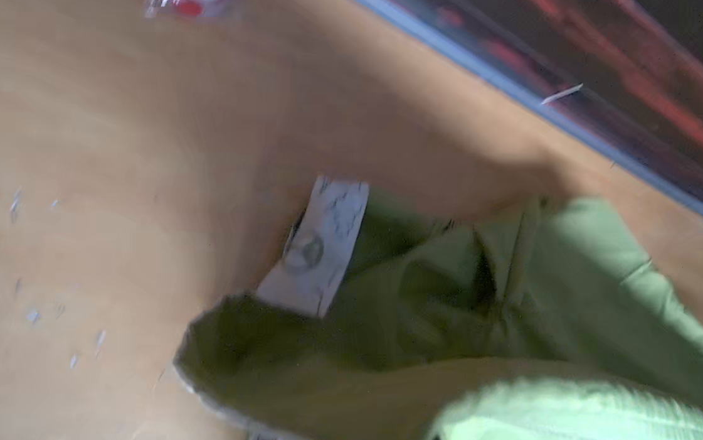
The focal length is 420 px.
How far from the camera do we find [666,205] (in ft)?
1.966

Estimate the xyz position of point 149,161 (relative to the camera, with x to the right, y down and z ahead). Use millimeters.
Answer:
(-138, -39, 310)

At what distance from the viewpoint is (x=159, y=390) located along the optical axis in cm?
29.7

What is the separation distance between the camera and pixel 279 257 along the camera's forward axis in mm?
339

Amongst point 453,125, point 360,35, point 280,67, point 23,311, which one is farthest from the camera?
point 453,125

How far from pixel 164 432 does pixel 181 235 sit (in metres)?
0.119

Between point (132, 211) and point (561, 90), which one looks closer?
point (132, 211)

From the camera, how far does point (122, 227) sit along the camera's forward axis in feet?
0.981

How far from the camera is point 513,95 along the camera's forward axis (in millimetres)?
487

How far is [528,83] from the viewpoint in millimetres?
490

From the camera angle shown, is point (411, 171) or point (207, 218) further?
point (411, 171)

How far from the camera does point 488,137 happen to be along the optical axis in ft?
1.489

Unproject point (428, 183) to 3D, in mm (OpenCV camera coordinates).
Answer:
(79, -34, 411)

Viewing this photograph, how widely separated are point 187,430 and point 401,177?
0.248 metres

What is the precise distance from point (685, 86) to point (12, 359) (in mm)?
623

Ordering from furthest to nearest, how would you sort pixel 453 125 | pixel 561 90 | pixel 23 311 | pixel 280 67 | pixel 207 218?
1. pixel 561 90
2. pixel 453 125
3. pixel 280 67
4. pixel 207 218
5. pixel 23 311

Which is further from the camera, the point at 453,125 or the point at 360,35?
the point at 453,125

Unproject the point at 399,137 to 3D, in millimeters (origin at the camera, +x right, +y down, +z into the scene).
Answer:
(49, -75, 402)

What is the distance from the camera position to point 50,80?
291 millimetres

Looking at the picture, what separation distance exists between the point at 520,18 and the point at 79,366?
1.470 ft

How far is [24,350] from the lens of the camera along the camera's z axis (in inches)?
10.70

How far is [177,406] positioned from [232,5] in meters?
0.282

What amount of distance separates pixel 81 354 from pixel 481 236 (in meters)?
0.307
